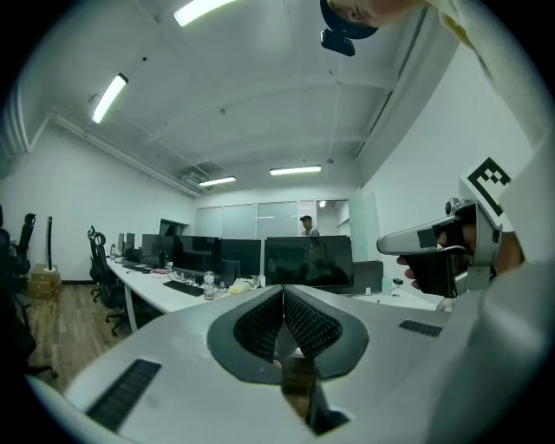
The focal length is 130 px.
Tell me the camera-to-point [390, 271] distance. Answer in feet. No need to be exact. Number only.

6

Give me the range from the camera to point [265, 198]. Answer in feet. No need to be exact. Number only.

12

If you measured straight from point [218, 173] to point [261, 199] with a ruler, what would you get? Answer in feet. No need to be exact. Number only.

7

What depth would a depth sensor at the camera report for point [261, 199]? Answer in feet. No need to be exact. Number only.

12

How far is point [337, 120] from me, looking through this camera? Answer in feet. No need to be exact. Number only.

7

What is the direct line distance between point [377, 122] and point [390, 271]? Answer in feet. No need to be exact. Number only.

9

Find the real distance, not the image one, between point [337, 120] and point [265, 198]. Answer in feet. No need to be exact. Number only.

9

